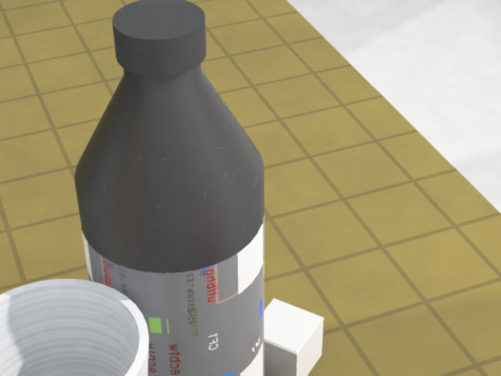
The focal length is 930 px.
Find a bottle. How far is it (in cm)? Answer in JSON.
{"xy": [176, 200], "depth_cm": 30.9}
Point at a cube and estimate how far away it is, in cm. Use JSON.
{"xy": [290, 340], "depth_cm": 42.2}
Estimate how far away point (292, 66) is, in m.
0.675
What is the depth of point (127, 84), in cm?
30.9
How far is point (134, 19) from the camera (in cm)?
30.1
